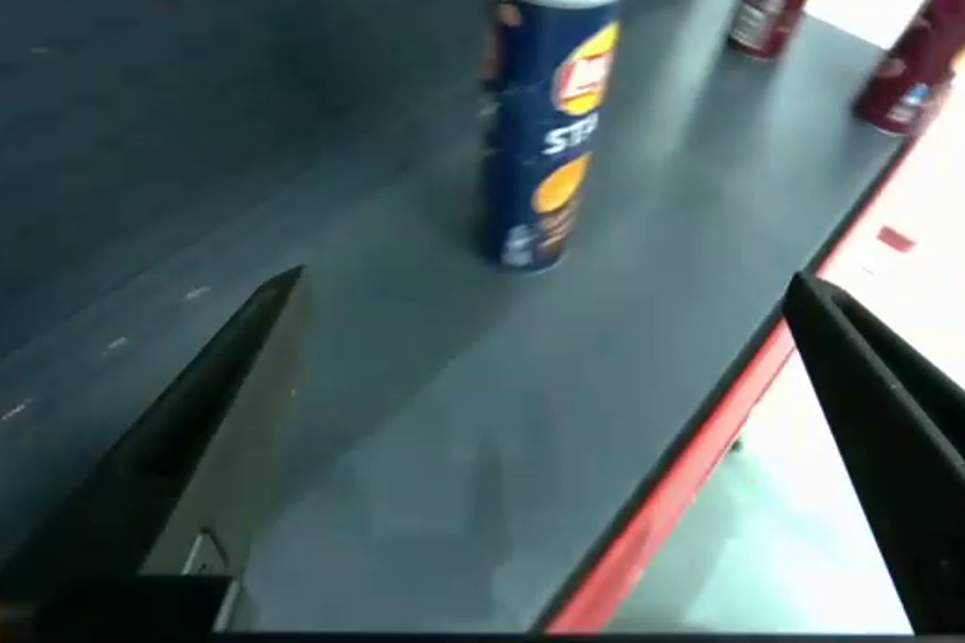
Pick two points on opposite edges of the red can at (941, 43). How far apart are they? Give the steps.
Real size ≈ 5.0 cm
Endpoints: (912, 21), (961, 58)
Size in pixels = √((961 − 912)² + (58 − 21)²) = 61 px
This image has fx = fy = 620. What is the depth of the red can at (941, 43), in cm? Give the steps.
Depth = focal length × real size ÷ size in pixels = 620 × 5.0 ÷ 61 = 50.8 cm
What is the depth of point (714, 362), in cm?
40.7
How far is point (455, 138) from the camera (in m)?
0.530
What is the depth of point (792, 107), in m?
0.583
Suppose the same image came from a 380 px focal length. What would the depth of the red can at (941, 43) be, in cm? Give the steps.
Depth = focal length × real size ÷ size in pixels = 380 × 5.0 ÷ 61 = 31.1 cm
